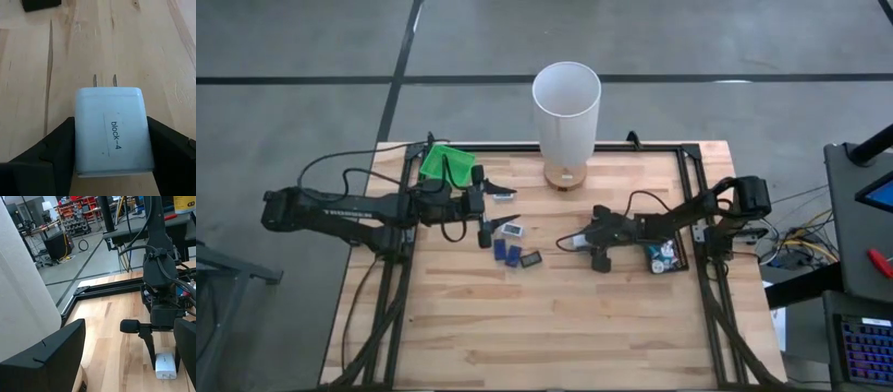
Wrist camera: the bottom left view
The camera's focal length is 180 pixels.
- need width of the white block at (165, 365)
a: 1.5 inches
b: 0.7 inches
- a
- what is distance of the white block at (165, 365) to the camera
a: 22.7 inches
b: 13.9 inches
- b
